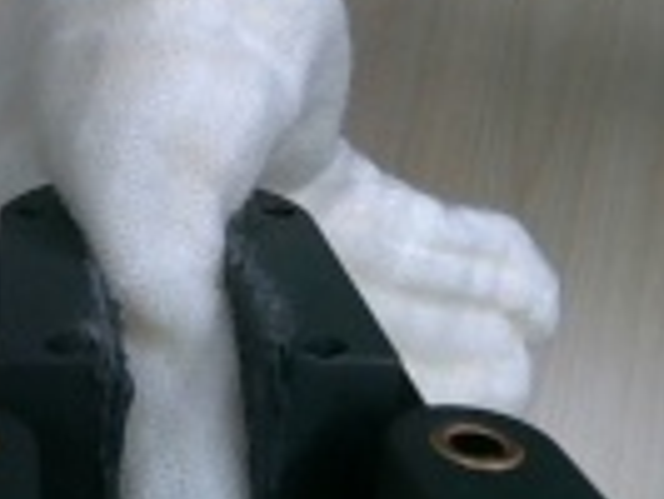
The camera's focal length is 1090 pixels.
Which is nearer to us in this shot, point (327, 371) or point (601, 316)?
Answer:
Point (327, 371)
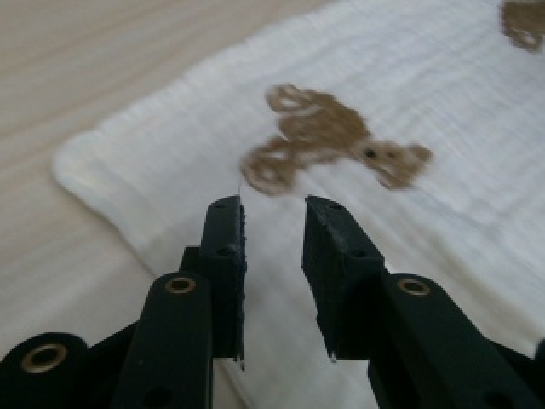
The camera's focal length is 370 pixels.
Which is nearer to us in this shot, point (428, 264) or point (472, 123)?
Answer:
Point (428, 264)
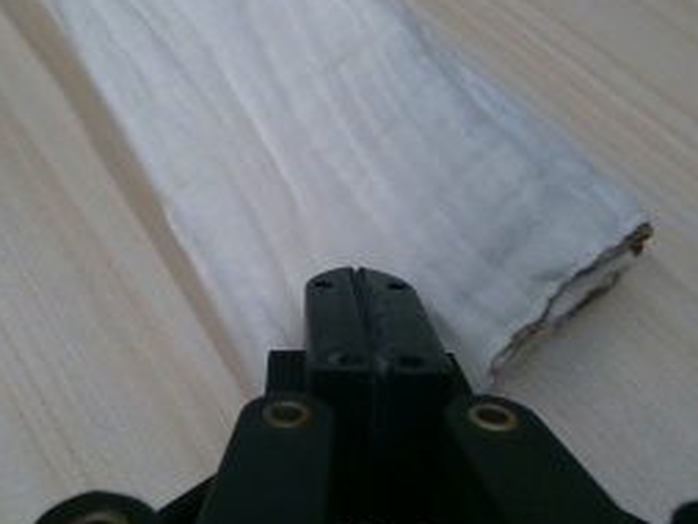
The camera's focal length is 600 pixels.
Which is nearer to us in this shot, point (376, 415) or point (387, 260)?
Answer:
Point (376, 415)
